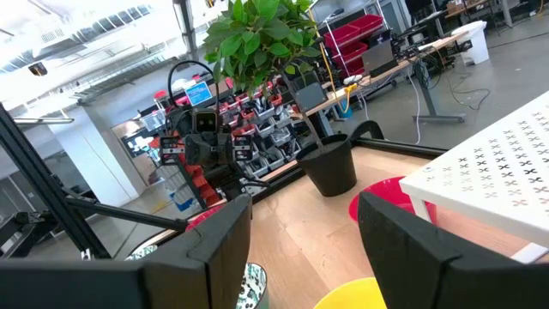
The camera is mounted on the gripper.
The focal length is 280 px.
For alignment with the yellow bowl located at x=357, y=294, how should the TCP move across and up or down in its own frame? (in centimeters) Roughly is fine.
Right 7 cm, then down 18 cm
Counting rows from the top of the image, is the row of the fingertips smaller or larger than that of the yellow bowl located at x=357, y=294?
Smaller
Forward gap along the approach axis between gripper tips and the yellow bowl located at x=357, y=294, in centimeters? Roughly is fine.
12 cm
